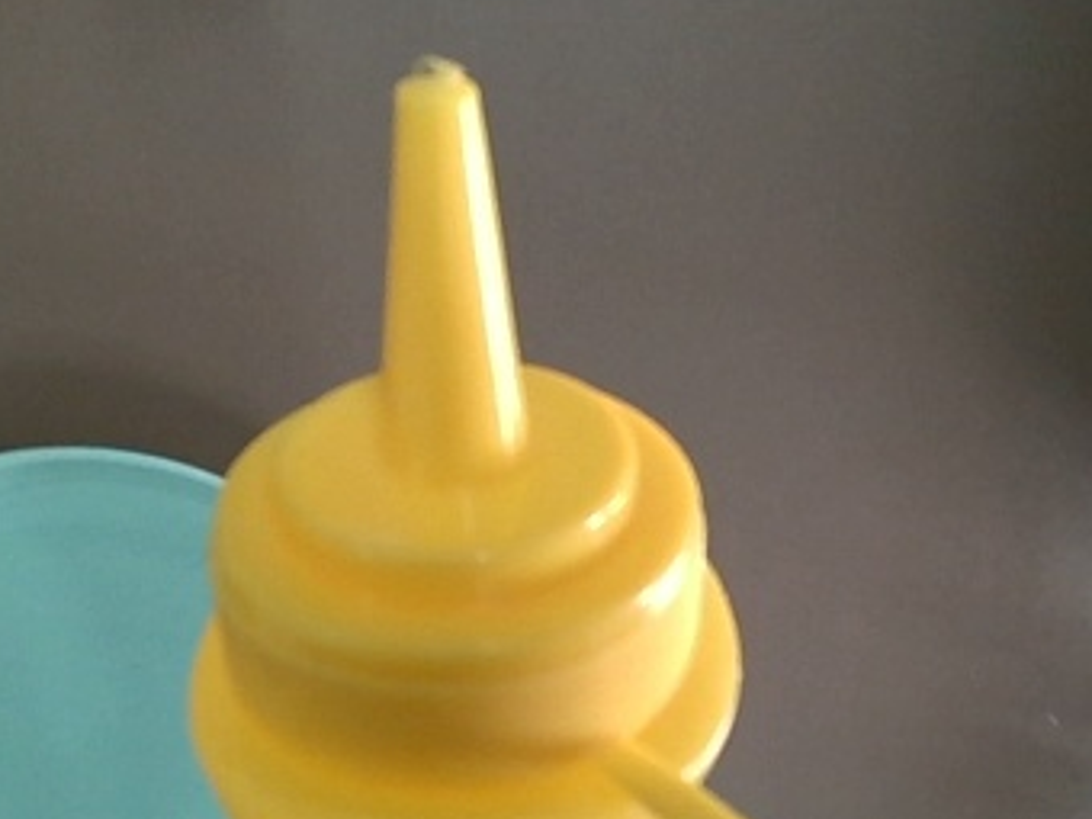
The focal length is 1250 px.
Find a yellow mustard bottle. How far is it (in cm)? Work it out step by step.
Position in the image: (467, 592)
Opposite edges: (214, 541), (711, 758)
Apparent size = √((711 - 214)² + (758 - 541)²) = 542 px
Actual size ≈ 3.9 cm
Distance from the camera = focal length × actual size / apparent size = 1250 × 3.9 / 542 = 9.0 cm
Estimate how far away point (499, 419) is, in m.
0.09
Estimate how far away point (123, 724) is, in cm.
39.8
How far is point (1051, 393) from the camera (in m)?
0.44
